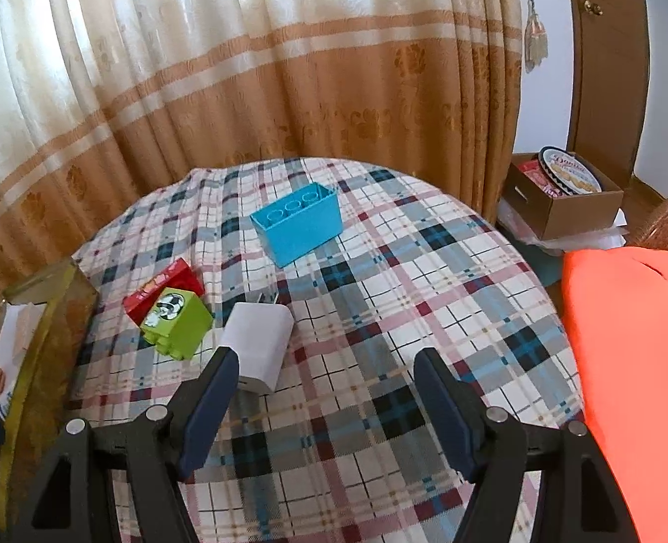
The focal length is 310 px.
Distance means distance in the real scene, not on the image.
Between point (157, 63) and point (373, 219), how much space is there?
481 mm

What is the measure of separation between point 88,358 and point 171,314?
0.405 ft

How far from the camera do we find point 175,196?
0.356 m

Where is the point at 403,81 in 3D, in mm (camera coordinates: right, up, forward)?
(164, 439, 592)

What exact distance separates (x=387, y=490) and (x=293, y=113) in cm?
58.5

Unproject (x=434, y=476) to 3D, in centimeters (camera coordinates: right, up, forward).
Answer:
(4.7, -9.4, 11.1)

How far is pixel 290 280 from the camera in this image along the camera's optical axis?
0.737 ft

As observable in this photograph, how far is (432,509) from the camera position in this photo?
99mm

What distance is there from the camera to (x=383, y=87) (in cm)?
56.1

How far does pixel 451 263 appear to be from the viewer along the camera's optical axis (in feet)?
0.653

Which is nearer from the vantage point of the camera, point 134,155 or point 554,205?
point 134,155

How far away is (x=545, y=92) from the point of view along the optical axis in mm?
715

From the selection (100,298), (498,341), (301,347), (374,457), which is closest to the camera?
(374,457)

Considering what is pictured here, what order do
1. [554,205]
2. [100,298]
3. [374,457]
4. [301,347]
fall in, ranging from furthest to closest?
[554,205], [100,298], [301,347], [374,457]

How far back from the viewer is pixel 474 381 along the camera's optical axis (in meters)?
0.139

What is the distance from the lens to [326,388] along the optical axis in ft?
0.523

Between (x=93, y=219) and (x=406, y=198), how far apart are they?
0.643m

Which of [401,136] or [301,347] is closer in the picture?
[301,347]

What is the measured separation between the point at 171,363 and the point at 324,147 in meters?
0.511

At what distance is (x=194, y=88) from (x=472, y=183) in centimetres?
66.6

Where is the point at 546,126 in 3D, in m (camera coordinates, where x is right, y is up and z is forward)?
(0.770, 0.519, 0.806)

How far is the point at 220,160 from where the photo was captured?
0.526 meters

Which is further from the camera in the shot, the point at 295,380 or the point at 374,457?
the point at 295,380
